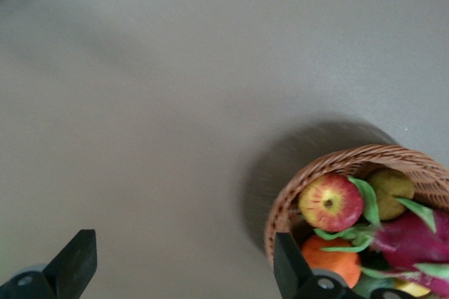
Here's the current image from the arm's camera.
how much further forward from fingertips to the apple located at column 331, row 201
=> 18.6 cm forward.
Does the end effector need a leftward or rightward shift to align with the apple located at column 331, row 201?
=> Right, I think.
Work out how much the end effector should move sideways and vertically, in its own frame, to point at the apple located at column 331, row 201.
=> Move 15.8 cm right and 3.2 cm down.
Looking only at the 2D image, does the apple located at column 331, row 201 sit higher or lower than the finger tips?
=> In the 2D image, the apple located at column 331, row 201 appears higher than the finger tips.
